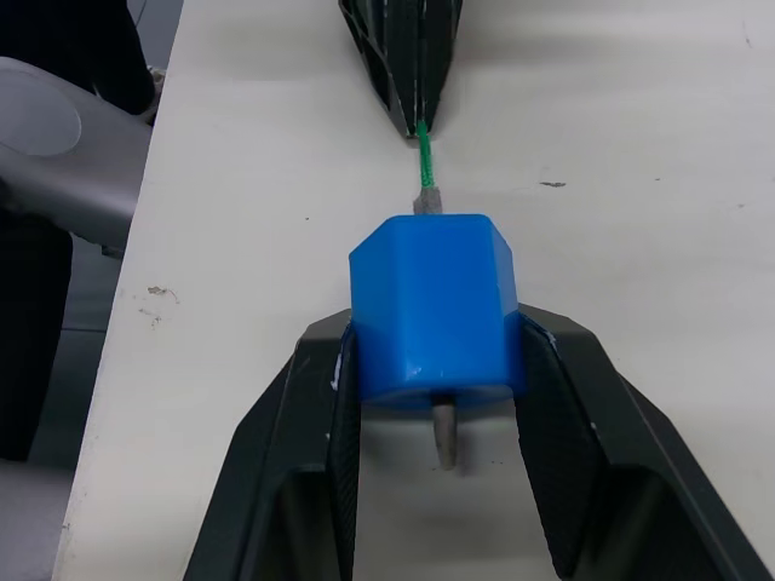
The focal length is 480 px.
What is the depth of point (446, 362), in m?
0.07
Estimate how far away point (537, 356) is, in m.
0.08
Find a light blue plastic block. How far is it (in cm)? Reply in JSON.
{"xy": [431, 277], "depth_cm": 7.9}
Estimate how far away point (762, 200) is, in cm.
11.7
